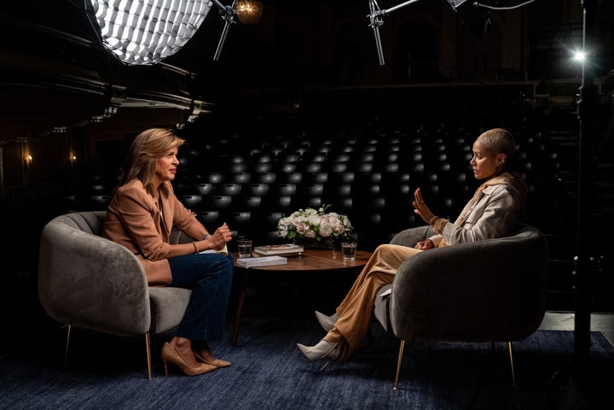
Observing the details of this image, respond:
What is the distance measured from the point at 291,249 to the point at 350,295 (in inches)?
23.5

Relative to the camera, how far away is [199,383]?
2549mm

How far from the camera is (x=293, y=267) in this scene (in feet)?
9.91

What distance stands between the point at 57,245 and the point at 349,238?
187 centimetres

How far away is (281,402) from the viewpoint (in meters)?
2.34

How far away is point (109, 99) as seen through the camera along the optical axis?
330 inches

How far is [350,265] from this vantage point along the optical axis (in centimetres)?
310

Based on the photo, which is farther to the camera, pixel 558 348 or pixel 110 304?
pixel 558 348

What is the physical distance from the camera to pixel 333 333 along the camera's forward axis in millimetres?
2773

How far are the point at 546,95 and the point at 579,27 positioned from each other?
102 inches

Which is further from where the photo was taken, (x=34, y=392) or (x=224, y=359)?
(x=224, y=359)

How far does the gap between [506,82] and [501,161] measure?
12410 mm

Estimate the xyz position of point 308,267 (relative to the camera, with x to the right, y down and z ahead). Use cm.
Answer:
(1, 32, 302)

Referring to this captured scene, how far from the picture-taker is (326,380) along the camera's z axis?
2594 millimetres

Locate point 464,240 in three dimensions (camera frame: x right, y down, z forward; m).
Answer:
(0.68, 0.15, 2.55)

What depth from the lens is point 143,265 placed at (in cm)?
264

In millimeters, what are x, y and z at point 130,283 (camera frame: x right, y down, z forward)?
(-752, 332, 2514)

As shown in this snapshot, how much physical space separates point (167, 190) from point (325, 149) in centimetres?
464

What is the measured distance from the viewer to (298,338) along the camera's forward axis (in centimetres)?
324

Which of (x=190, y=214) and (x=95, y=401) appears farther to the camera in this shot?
(x=190, y=214)

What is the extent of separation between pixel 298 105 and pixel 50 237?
40.6 feet
